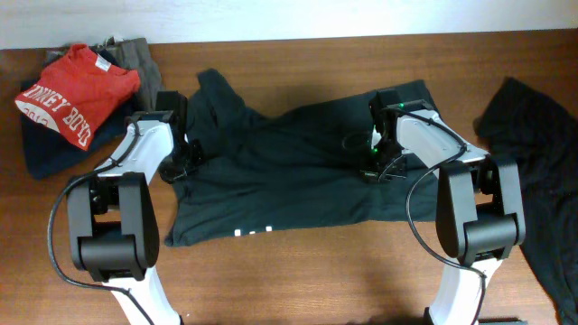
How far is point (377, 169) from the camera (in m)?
0.850
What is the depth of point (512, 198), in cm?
51.6
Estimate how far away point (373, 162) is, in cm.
85.1
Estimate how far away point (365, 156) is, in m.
0.867
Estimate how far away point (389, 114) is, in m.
0.725
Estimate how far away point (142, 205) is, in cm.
50.5
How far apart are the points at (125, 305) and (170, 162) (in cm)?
29.9
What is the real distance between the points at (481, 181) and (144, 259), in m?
0.447
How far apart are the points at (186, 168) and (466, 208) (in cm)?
55.1
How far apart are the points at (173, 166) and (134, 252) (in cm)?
33.7
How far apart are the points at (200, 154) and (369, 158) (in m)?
0.358
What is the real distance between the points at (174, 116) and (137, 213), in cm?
25.6
